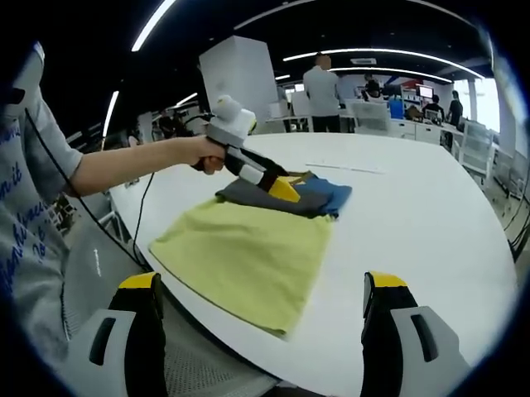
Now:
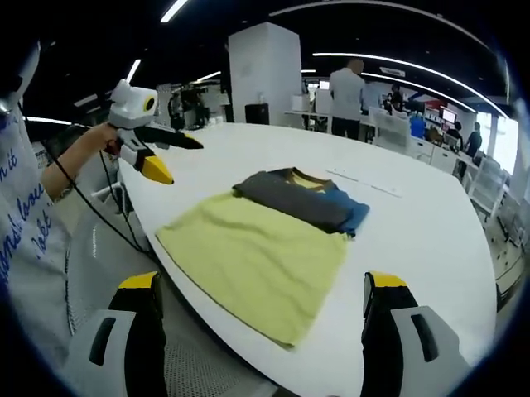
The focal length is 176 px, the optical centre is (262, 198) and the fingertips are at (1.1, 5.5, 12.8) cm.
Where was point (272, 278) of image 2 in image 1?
[258, 268]
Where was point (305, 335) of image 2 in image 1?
[297, 320]
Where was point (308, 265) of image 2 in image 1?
[293, 251]
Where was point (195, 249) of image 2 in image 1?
[185, 254]
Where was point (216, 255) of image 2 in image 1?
[205, 256]
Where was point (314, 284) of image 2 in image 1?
[301, 269]
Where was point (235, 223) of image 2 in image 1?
[221, 225]
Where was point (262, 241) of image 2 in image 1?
[246, 237]
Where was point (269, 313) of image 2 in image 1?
[257, 301]
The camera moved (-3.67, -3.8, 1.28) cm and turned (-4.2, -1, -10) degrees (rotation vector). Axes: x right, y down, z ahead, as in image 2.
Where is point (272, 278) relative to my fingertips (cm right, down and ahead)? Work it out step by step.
In image 1: (258, 268)
Lens distortion: too large to triangulate
Estimated depth ≈ 26.3 cm
Right of the camera ≈ 1.6 cm
Down from the camera ≈ 12.9 cm
Offset = (right, down, depth) - fingertips = (1.6, 12.9, 26.3) - (1.1, 5.5, 12.8) = (0.5, 7.4, 13.5) cm
Between the fingers? no
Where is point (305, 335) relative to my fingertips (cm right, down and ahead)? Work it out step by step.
In image 1: (297, 320)
Lens distortion: too large to triangulate
Estimated depth ≈ 17.7 cm
Right of the camera ≈ 5.8 cm
Down from the camera ≈ 18.5 cm
Offset = (right, down, depth) - fingertips = (5.8, 18.5, 17.7) - (1.1, 5.5, 12.8) = (4.7, 13.0, 4.9) cm
Between the fingers? no
